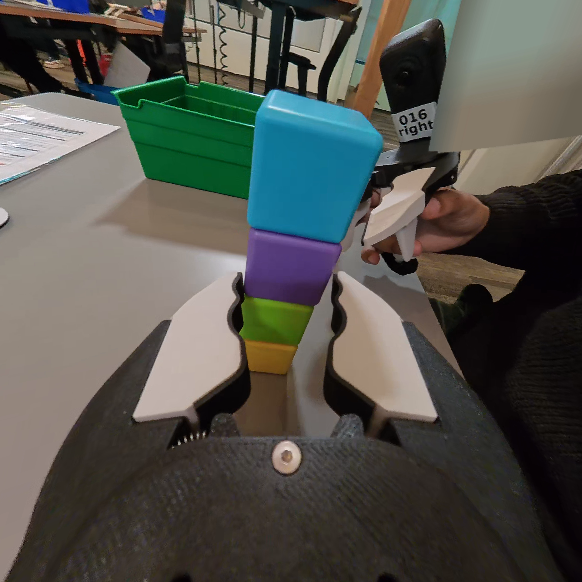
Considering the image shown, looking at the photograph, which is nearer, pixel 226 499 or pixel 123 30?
pixel 226 499

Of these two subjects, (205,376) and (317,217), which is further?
(317,217)

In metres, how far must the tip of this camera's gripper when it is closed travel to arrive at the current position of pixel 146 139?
0.32

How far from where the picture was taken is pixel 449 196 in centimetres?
21.8

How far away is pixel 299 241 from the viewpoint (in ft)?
0.34

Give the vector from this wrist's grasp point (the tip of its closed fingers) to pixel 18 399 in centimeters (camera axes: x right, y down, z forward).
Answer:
(-16.8, 7.7, 0.8)

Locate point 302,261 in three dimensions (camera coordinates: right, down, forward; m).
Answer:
(0.005, -0.013, 0.111)

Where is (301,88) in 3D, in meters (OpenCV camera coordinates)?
(0.078, -1.515, 1.826)

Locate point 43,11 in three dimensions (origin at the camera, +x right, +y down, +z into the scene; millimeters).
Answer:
(-1478, -1674, 1460)

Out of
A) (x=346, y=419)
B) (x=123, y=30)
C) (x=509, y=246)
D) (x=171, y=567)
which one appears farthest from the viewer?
(x=123, y=30)

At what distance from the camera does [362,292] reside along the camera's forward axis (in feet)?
0.35

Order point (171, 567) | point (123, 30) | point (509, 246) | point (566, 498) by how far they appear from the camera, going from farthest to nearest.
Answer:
point (123, 30) → point (509, 246) → point (566, 498) → point (171, 567)

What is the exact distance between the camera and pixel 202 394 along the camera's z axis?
66 millimetres

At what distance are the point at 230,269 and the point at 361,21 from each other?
242.47 inches

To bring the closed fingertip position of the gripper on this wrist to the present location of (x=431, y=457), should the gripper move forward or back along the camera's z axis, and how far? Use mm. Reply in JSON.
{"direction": "back", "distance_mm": 91}

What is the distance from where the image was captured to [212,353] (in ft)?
0.26

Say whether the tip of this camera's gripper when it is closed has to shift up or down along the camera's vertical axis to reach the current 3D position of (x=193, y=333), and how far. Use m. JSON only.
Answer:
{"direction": "down", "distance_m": 0.025}

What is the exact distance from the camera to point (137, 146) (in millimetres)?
331

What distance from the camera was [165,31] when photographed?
2.46 meters

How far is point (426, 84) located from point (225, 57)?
20.538 feet

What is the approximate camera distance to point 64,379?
6.46 inches

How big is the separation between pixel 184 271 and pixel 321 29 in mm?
6537

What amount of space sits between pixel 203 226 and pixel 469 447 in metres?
0.32

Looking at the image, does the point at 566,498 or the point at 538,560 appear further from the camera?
the point at 566,498

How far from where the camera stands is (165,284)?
0.776ft

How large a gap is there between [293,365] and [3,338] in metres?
0.21

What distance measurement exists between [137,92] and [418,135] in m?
0.36
